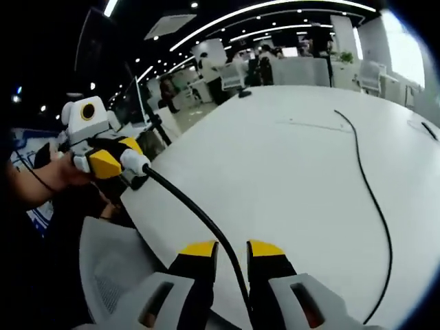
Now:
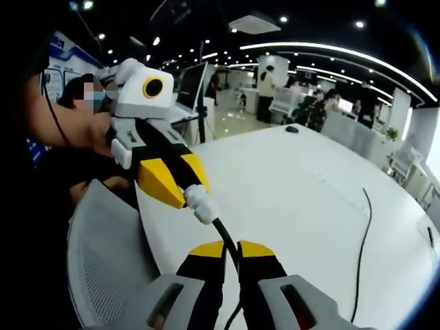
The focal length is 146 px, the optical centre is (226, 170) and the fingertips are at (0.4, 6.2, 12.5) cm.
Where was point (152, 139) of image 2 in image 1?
[98, 143]
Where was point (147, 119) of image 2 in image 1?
[95, 136]
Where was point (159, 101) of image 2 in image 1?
[97, 118]
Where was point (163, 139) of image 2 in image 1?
[107, 140]
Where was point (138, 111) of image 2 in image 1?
[85, 133]
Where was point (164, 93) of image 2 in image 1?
[97, 110]
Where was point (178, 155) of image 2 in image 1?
[117, 142]
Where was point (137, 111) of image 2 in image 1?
[85, 132]
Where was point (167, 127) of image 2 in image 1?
[110, 133]
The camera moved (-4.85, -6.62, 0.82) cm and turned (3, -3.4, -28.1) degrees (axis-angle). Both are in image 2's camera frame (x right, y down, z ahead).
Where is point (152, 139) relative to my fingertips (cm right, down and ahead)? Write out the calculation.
Match in image 1: (98, 143)
Lens distortion: too large to triangulate
Estimated depth ~ 14.6 cm
Right of the camera ~ -8.3 cm
Down from the camera ~ -3.6 cm
From the fingertips = (right, down, depth) - fingertips = (-8.3, -3.6, 14.6) - (0.4, 6.2, 12.5) = (-8.7, -9.8, 2.1) cm
Between the fingers? no
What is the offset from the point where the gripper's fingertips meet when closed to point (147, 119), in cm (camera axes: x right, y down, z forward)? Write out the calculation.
Match in image 1: (95, 136)
Lens distortion: too large to triangulate
Estimated depth ~ 14.9 cm
Right of the camera ~ -9.5 cm
Down from the camera ~ -6.1 cm
From the fingertips = (right, down, depth) - fingertips = (-9.5, -6.1, 14.9) - (0.4, 6.2, 12.5) = (-9.9, -12.3, 2.4) cm
Between the fingers? no
